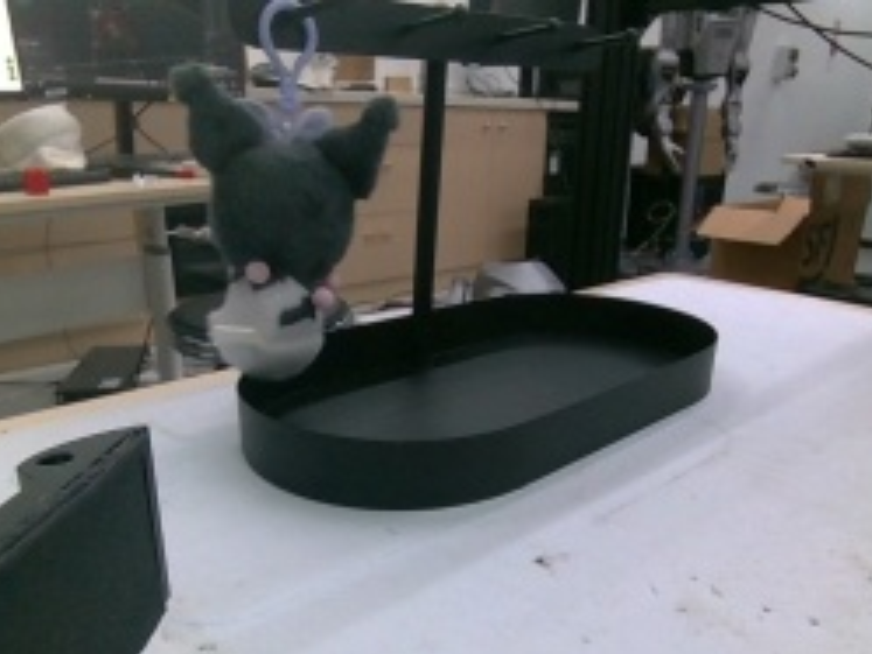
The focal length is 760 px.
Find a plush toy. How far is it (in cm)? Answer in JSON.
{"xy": [292, 166], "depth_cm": 33.4}
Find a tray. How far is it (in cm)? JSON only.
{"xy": [450, 400], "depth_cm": 41.4}
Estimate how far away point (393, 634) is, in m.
0.230
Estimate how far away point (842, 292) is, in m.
2.246
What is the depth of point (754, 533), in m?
0.290
